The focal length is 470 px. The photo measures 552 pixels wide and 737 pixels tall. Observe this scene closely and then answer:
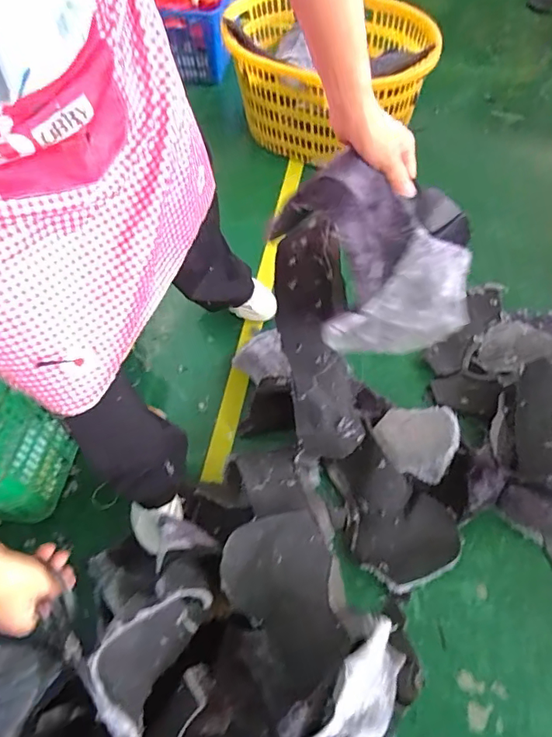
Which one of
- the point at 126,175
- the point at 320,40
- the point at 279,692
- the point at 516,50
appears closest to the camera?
the point at 320,40

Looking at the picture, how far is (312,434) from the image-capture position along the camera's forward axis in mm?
921

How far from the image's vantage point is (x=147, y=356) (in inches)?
44.84

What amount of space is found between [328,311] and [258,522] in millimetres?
379

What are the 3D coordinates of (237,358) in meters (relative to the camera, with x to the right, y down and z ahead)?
(-0.089, -0.018, 1.133)

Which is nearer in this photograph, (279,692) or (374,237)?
(374,237)

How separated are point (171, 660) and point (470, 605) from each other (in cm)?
53.9

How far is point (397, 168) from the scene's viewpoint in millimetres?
532

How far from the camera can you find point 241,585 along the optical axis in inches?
29.06

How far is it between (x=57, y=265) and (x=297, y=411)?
510mm

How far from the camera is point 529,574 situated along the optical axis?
2.750ft

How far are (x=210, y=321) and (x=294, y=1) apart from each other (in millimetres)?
792

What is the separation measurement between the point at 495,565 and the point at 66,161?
92.5cm

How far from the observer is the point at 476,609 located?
806 millimetres

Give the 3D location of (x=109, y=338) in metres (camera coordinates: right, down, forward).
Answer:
(-0.199, -0.032, 0.576)

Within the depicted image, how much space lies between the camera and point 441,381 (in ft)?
3.53

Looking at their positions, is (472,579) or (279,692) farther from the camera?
(472,579)

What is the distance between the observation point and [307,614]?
0.71 meters

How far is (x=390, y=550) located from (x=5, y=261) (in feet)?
2.53

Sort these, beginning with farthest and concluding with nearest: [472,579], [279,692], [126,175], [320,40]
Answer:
1. [472,579]
2. [279,692]
3. [126,175]
4. [320,40]

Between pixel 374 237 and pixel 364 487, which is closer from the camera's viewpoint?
pixel 374 237

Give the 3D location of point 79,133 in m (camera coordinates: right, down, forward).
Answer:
(-0.175, -0.208, 0.455)

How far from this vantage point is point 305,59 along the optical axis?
1519 mm
